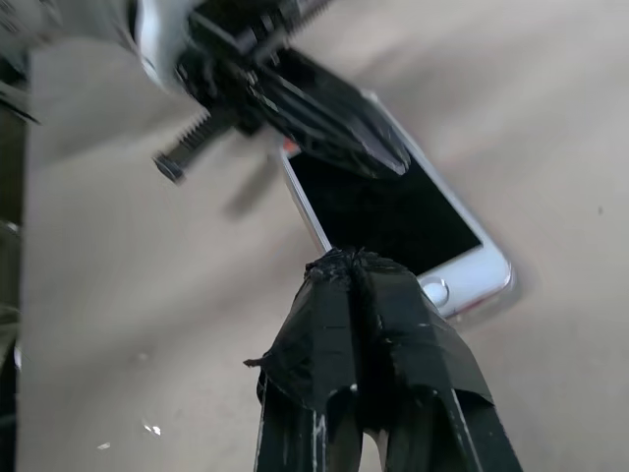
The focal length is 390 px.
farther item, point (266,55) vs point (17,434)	Point (17,434)
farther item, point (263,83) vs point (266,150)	Point (266,150)
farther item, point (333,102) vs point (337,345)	Point (333,102)
